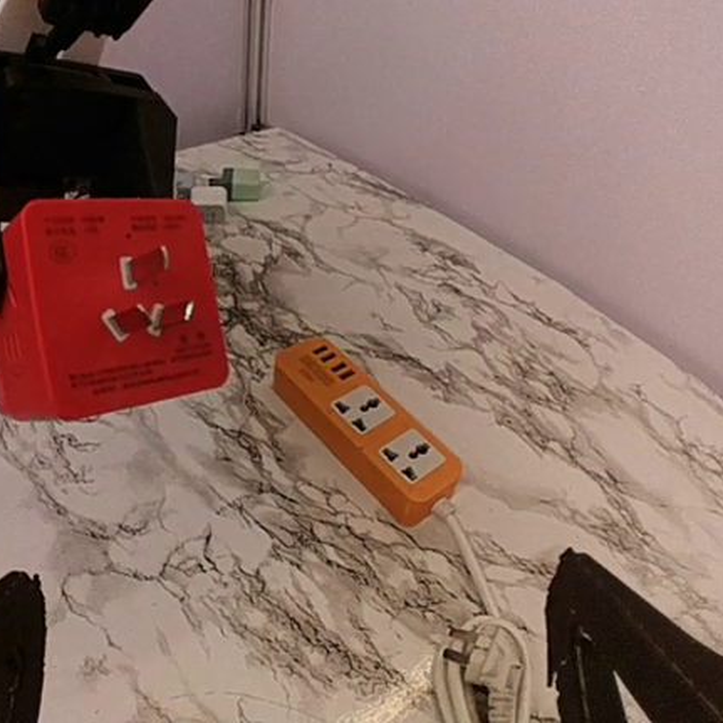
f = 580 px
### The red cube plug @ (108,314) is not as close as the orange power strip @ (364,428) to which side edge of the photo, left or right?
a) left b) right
b

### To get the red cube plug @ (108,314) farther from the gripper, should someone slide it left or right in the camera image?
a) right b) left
b

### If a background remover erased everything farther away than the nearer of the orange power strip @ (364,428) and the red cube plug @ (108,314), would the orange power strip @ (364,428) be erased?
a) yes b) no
a

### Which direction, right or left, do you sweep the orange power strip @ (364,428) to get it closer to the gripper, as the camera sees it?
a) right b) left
b

